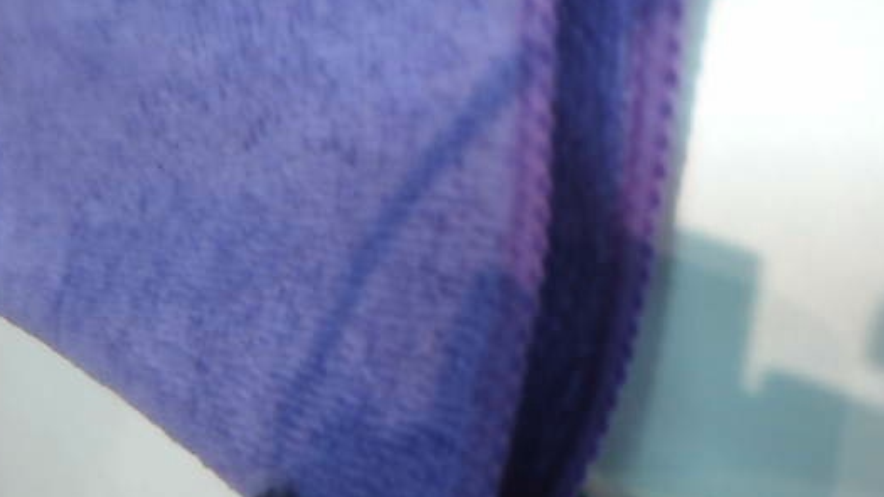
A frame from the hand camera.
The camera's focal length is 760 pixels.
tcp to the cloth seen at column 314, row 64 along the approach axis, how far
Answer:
About 43 mm, forward only.
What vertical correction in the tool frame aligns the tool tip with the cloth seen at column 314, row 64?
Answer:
Approximately 39 mm up.
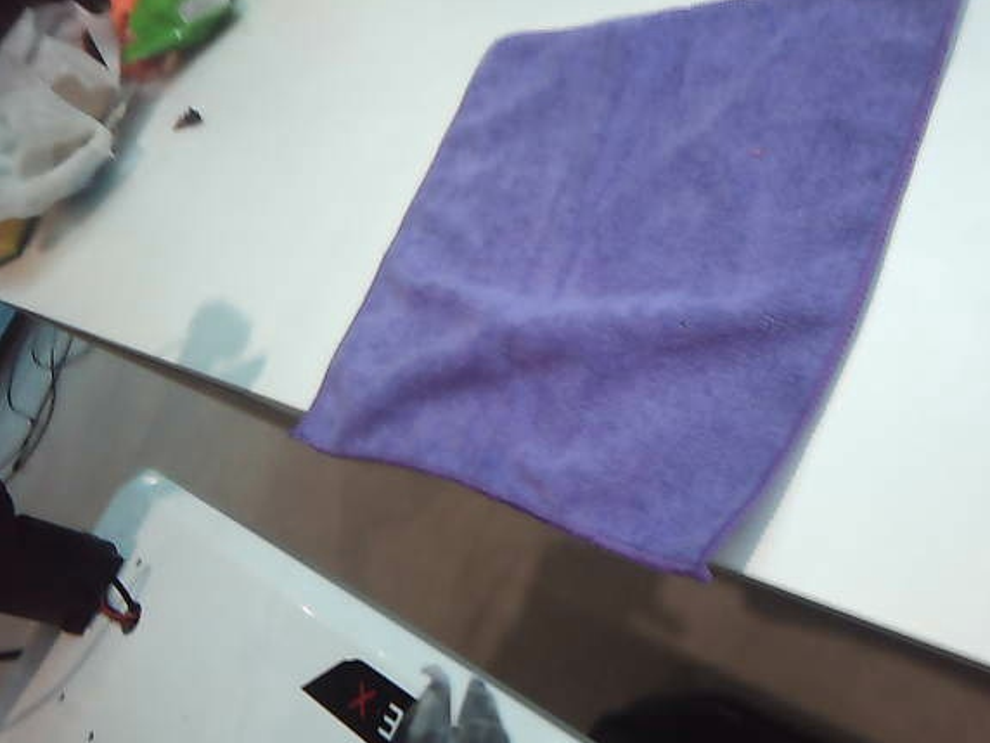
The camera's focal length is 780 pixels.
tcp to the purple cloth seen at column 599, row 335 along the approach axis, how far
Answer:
About 257 mm, forward only.
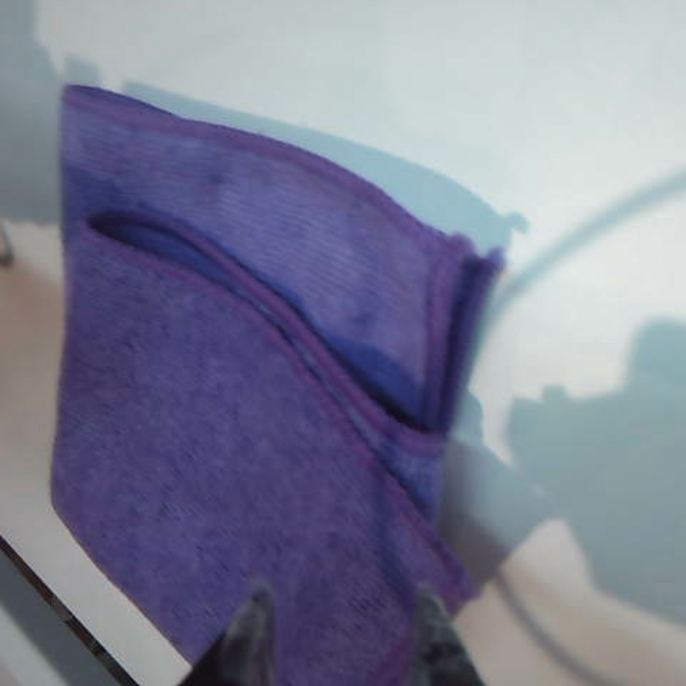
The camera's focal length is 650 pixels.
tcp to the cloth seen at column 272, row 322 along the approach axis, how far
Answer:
About 86 mm, forward only.
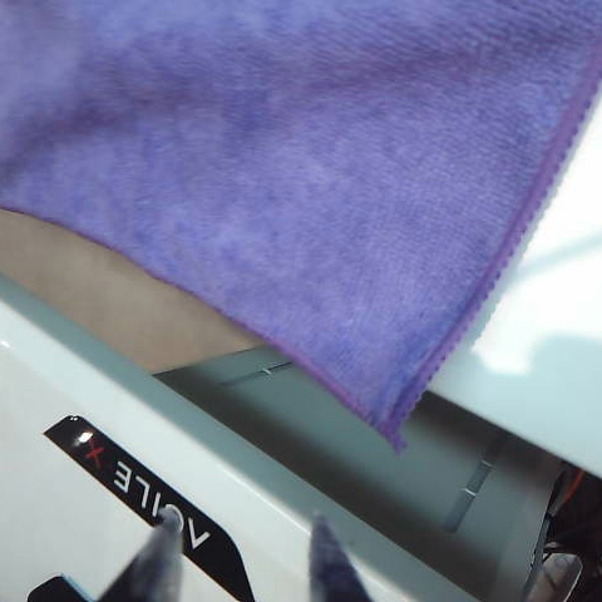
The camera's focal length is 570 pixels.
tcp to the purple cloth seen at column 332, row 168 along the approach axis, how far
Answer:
About 111 mm, forward only.
